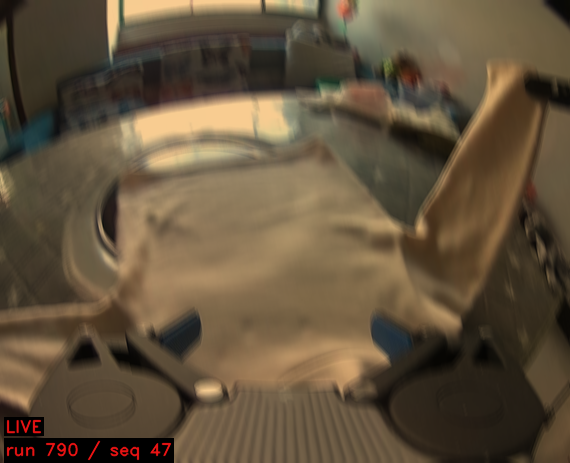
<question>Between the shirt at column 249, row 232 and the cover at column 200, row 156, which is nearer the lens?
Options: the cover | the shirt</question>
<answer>the shirt</answer>
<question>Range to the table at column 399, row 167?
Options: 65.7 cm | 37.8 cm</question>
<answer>37.8 cm</answer>
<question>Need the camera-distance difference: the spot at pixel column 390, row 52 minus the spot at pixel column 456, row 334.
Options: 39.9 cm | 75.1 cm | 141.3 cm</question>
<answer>141.3 cm</answer>
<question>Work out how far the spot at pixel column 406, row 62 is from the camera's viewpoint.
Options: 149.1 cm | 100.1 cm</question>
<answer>149.1 cm</answer>
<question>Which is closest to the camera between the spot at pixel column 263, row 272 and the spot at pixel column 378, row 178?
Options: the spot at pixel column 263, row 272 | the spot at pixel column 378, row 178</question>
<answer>the spot at pixel column 263, row 272</answer>
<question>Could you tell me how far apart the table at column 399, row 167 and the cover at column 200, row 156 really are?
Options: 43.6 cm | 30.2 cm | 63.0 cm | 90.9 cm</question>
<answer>30.2 cm</answer>
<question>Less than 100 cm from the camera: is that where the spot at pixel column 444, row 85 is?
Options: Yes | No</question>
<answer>No</answer>
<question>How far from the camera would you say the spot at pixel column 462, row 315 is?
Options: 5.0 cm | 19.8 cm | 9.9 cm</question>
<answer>19.8 cm</answer>
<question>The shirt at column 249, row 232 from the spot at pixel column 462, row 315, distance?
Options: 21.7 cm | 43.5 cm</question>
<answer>21.7 cm</answer>
